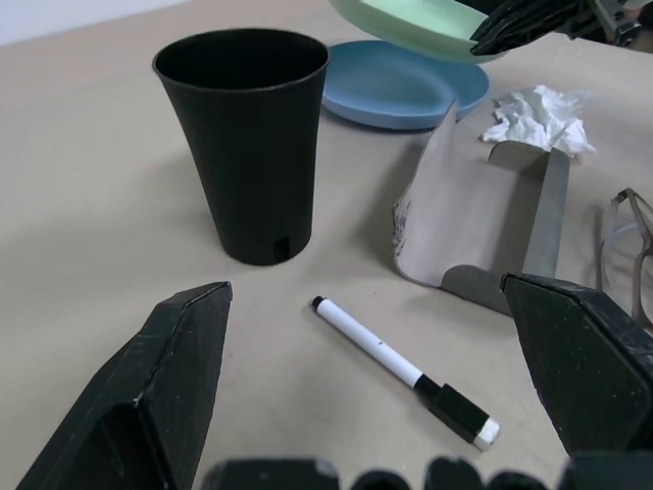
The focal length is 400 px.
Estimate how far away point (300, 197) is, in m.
0.210
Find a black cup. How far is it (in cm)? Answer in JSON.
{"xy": [261, 153], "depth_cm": 18.0}
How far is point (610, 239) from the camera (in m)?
0.263
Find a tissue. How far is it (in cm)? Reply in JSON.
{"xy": [538, 116], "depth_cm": 36.6}
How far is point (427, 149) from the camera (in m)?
0.236
